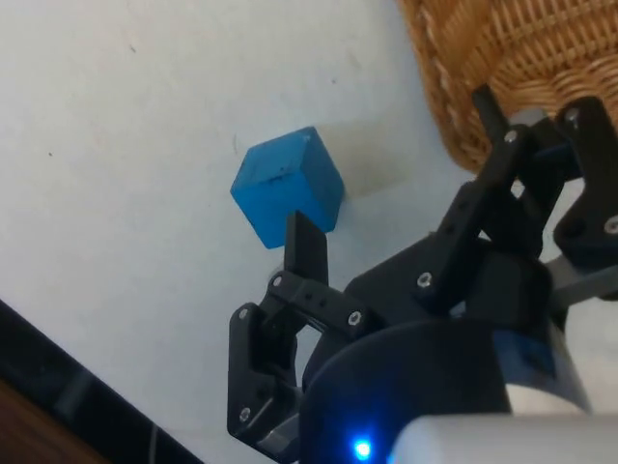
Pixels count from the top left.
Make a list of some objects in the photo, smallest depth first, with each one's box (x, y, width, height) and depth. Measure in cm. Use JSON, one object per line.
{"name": "brown wicker basket", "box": [399, 0, 219, 171], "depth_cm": 30.6}
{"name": "blue cube", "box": [231, 127, 113, 121], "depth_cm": 33.9}

